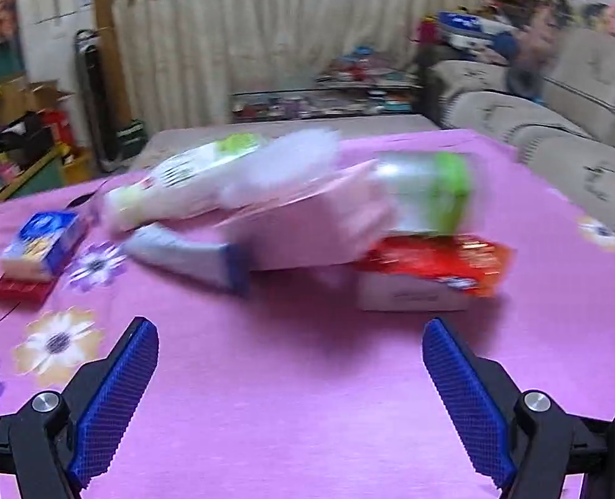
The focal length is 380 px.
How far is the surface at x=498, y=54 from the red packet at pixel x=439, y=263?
My estimate is 2299 mm.
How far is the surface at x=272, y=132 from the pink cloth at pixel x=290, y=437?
My estimate is 2166 mm.
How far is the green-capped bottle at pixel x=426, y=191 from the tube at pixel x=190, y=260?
My estimate is 170 mm.
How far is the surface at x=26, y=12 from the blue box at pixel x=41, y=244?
My estimate is 2376 mm.
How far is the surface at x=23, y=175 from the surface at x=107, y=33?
My estimate is 1340 mm.
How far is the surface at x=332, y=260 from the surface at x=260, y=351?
My estimate is 71 mm.
